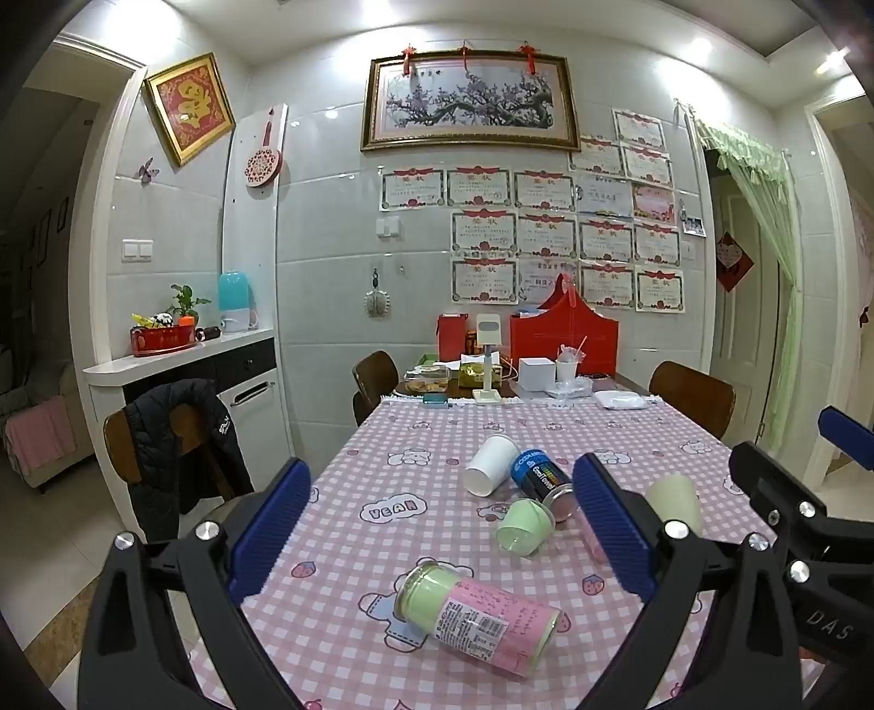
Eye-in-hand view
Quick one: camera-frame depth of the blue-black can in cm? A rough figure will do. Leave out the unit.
40
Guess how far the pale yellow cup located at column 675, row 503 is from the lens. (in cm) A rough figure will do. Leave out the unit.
30
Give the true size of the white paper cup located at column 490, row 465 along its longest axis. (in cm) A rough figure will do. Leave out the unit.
10
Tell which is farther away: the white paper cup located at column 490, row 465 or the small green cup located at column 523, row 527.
white paper cup
